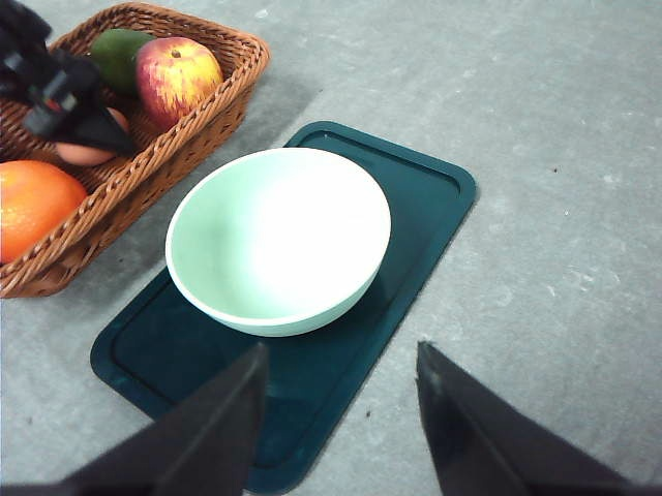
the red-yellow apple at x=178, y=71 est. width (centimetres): 6.6
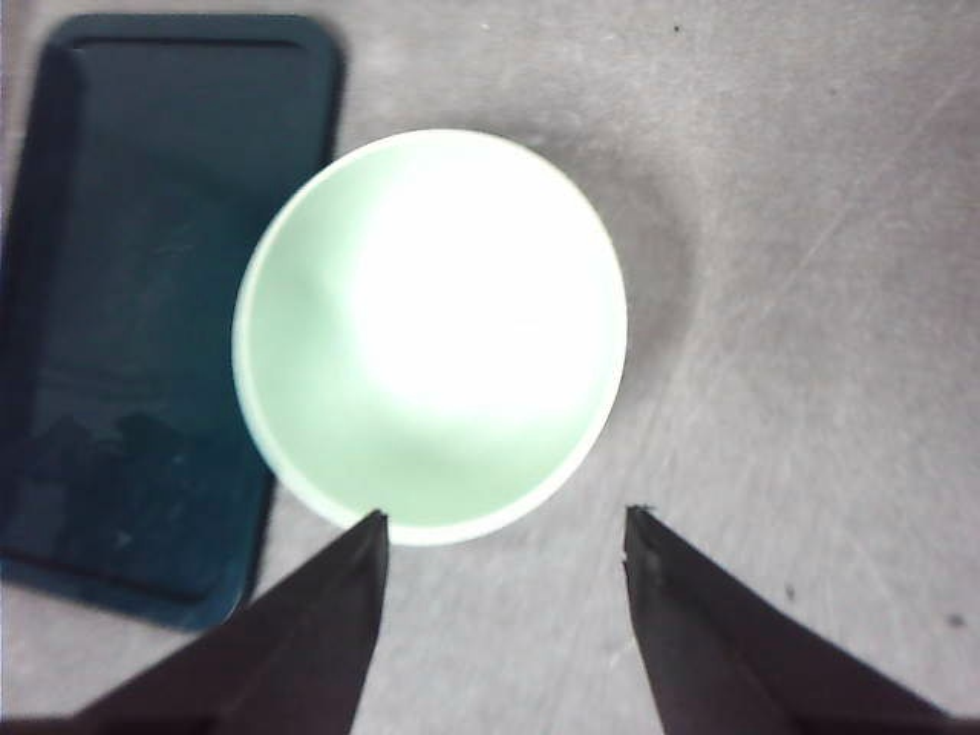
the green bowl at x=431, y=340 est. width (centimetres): 13.7
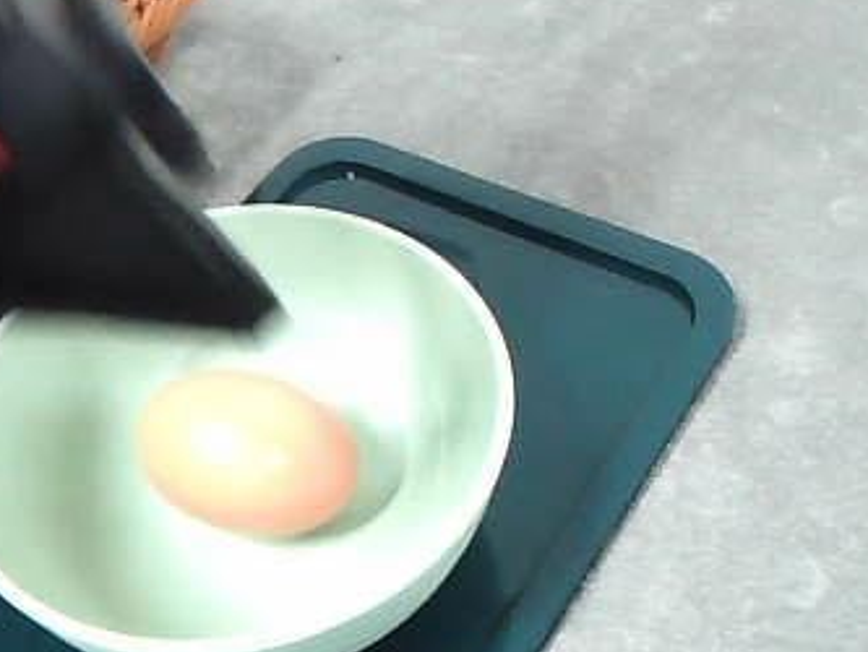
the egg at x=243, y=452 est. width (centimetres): 4.1
